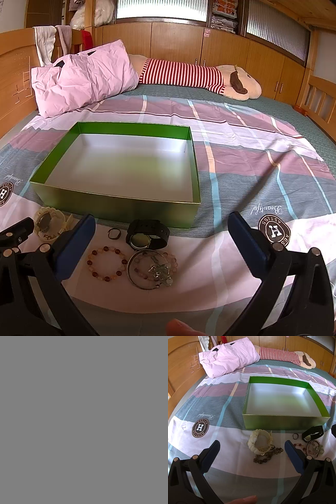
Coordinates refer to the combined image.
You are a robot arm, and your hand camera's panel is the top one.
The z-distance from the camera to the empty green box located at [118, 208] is 0.211 m.
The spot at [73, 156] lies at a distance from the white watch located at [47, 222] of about 0.183 m.
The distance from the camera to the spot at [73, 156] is 0.332 m.
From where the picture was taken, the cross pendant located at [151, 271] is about 0.187 m away.
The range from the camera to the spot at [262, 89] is 1.087 m.
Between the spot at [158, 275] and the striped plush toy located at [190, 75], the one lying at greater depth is the striped plush toy located at [190, 75].
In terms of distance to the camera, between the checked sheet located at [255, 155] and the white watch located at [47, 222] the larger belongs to the checked sheet.
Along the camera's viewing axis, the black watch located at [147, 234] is 0.181 m out.
